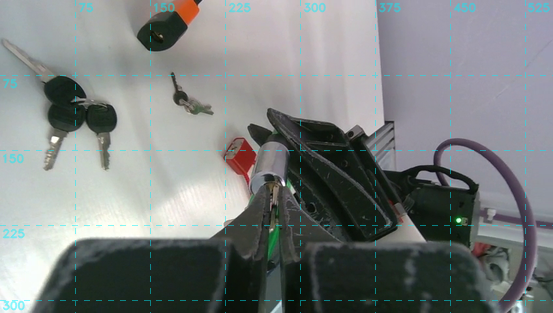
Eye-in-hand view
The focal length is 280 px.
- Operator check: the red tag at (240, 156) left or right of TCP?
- Left.
